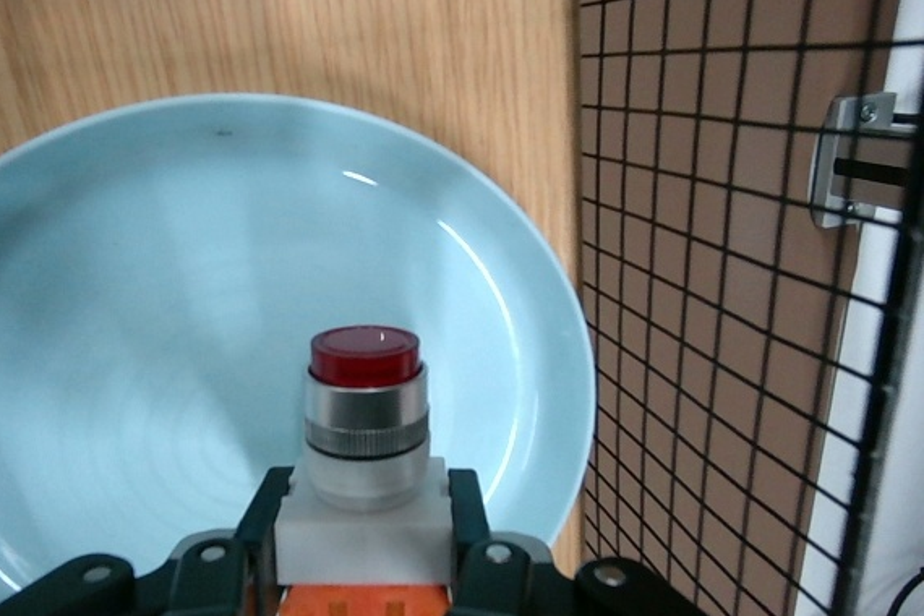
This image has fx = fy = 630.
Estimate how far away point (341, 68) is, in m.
0.153
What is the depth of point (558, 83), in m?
0.167
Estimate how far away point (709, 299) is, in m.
0.401
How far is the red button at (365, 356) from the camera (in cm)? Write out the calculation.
Physical size ≈ 2.2 cm
Edge pixels: (312, 356), (419, 356)
Size in the image = 419 − 312 = 107 px
Distance = focal length × physical size / size in the image = 630 × 2.2 / 107 = 13.0 cm
